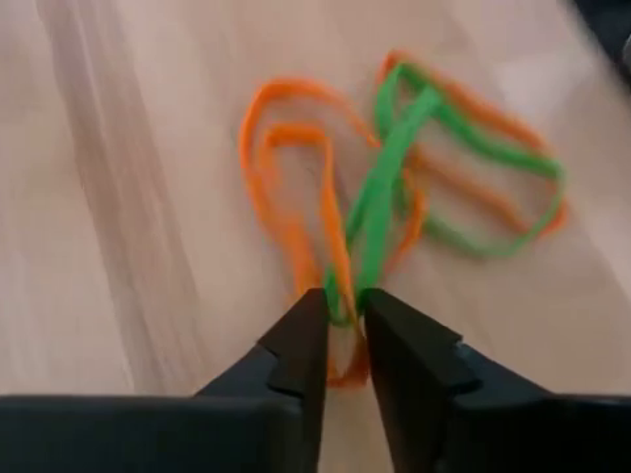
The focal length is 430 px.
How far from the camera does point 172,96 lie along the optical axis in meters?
0.138

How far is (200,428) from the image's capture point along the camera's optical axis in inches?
1.38

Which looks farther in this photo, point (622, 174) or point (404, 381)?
point (622, 174)

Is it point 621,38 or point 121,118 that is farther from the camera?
point 621,38

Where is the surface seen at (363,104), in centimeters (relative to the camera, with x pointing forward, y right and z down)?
(14.2, 1.6, -4.4)

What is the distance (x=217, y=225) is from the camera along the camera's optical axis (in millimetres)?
125

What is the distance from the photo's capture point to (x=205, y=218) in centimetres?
12.6

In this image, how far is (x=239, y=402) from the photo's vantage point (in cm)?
3.5

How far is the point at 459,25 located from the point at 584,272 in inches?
3.79

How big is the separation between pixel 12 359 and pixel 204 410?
10.5cm

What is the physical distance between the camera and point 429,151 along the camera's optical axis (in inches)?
5.39

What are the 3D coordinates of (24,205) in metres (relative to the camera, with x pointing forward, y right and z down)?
(0.123, -0.086, -0.009)

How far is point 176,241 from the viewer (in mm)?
123

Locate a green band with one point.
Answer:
(380, 197)

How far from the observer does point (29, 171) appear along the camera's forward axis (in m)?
0.127

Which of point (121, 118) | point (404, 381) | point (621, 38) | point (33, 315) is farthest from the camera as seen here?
point (621, 38)

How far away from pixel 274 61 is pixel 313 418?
4.67 inches

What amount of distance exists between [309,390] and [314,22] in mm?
134
